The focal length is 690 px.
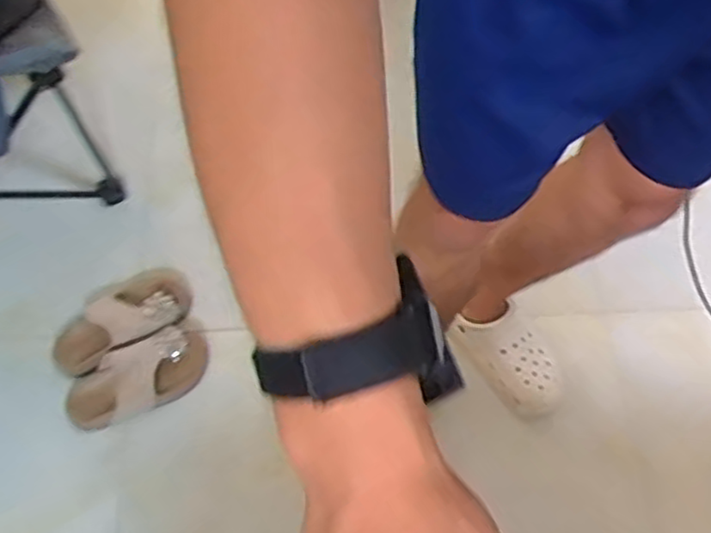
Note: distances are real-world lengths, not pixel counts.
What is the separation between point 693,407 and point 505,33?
87.4 cm

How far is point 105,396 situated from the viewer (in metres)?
1.171

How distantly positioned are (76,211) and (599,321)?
3.333 ft

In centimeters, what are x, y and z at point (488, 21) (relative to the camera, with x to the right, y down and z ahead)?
(9.3, -17.1, 48.4)

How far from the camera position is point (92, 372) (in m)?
1.200

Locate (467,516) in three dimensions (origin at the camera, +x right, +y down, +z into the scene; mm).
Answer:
(42, 94, 259)

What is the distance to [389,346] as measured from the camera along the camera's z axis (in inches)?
10.01

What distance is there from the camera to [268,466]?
109.1 centimetres

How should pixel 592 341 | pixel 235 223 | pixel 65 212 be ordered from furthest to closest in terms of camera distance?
pixel 65 212 → pixel 592 341 → pixel 235 223

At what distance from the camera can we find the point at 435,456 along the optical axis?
261 mm

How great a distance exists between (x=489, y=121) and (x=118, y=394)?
881 millimetres

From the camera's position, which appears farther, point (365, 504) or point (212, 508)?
point (212, 508)

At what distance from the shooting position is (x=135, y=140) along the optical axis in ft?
5.573

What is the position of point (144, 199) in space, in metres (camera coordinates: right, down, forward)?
(-0.441, -0.139, 1.439)

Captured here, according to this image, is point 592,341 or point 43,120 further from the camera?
point 43,120

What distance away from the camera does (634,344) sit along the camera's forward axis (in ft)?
3.839

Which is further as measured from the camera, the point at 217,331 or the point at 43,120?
the point at 43,120

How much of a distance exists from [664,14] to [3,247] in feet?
4.127

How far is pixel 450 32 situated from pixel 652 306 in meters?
0.864

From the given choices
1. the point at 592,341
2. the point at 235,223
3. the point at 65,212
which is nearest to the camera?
the point at 235,223

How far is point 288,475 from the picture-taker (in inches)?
42.94

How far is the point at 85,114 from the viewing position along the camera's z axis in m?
1.514

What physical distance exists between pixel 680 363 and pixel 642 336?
73 mm
